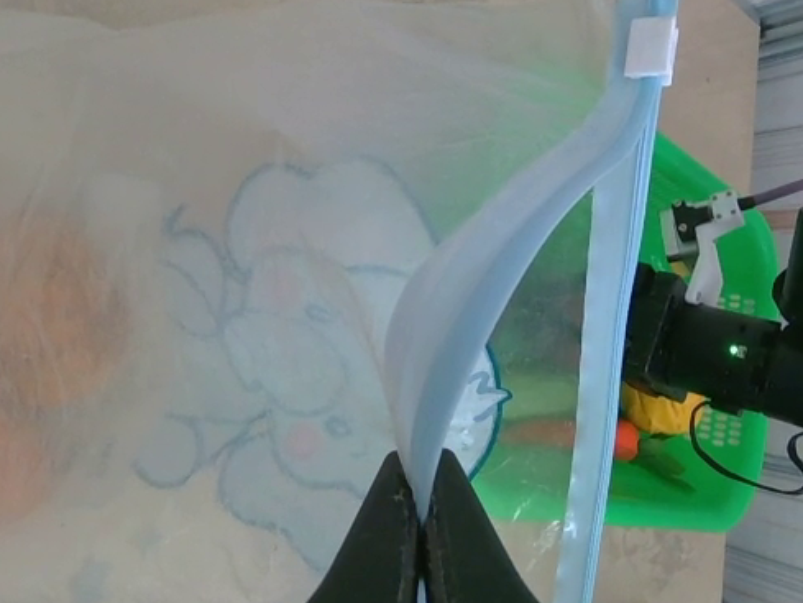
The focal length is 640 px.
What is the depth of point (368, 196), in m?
0.38
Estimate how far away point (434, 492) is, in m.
0.08
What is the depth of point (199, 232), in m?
0.34
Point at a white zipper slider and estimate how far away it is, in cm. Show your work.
Pixel: (649, 50)
Edges: (648, 77), (654, 17)
Size in pixels = √((654 − 648)² + (77 − 17)²) = 60 px
Real size ≈ 1.3 cm
Distance from the camera = focal length × real size / size in pixels = 640 × 1.3 / 60 = 13.9 cm
